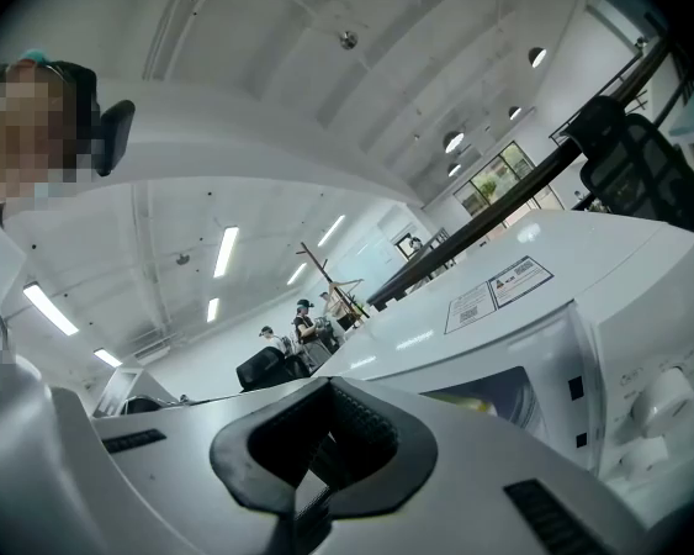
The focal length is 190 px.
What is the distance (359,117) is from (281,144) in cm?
229.4

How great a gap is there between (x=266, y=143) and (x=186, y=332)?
198.17 inches

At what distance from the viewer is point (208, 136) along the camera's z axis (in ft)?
2.587

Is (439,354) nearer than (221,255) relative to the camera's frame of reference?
Yes

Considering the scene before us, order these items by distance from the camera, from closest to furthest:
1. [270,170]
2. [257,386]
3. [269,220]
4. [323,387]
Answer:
[323,387]
[257,386]
[270,170]
[269,220]

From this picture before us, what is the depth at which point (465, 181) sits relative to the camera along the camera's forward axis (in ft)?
15.556

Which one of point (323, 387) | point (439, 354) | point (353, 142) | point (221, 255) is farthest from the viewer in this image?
point (353, 142)

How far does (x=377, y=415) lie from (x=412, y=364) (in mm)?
87

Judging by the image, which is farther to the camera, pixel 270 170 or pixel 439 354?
pixel 270 170

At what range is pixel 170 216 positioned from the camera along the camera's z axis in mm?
2088

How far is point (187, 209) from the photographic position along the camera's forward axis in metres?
2.255

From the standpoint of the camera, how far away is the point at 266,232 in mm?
3886

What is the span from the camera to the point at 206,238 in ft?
9.535

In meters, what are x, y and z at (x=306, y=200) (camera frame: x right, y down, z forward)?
(-0.894, -1.726, 3.940)

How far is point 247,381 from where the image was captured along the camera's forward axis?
95.9cm

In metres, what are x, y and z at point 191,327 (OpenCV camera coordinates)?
(-4.096, 1.306, 3.924)

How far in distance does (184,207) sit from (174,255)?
99.4 centimetres

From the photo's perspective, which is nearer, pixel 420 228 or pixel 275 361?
pixel 275 361

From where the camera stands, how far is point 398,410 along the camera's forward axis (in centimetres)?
6.6

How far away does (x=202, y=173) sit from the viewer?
85.7 centimetres

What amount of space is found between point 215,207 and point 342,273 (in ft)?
12.350

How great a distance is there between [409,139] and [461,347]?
4851 millimetres

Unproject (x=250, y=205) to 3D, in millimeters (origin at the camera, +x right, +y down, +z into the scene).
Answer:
(-1766, -1353, 3094)
